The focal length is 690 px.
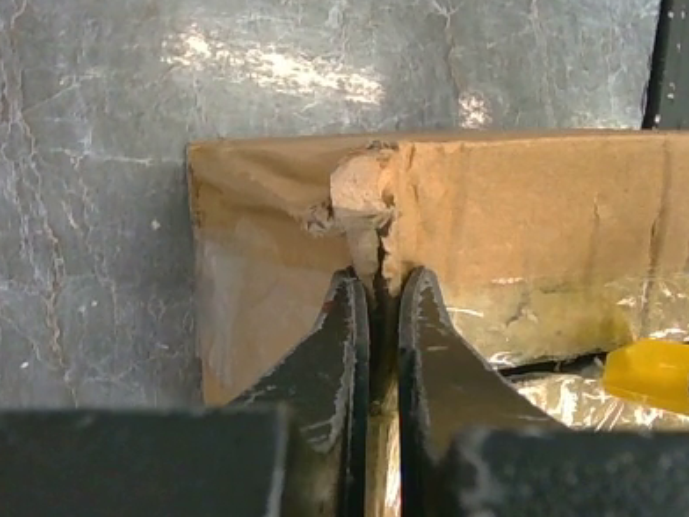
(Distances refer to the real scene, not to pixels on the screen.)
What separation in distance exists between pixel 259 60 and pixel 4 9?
0.283 ft

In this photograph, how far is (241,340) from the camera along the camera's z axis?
0.673 feet

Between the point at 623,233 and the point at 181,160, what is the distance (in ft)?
0.52

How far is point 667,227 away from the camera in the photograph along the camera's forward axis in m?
0.17

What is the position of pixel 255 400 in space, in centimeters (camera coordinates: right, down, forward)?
(-1.0, 1.7, 8.5)

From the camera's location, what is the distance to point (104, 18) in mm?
239

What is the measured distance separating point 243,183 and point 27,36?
0.354ft

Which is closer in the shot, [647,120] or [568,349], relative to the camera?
[568,349]

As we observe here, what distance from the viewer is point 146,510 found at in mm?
33

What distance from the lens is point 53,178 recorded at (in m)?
0.24

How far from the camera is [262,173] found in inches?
6.64

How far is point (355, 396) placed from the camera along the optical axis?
0.09 metres

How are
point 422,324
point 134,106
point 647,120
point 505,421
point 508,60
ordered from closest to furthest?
1. point 505,421
2. point 422,324
3. point 134,106
4. point 508,60
5. point 647,120

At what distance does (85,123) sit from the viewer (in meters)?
0.24

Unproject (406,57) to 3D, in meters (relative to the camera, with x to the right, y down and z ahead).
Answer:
(0.026, -0.084, 0.280)

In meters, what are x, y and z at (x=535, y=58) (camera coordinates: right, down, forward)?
(0.087, -0.091, 0.302)

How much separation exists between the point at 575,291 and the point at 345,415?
0.317 ft

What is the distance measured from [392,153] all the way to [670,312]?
9.6 centimetres

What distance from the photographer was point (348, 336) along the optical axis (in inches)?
4.22

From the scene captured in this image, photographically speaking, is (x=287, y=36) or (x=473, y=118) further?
(x=473, y=118)

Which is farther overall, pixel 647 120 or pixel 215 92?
pixel 647 120

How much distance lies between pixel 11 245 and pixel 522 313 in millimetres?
174

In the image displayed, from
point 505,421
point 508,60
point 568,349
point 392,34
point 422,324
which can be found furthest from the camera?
point 508,60
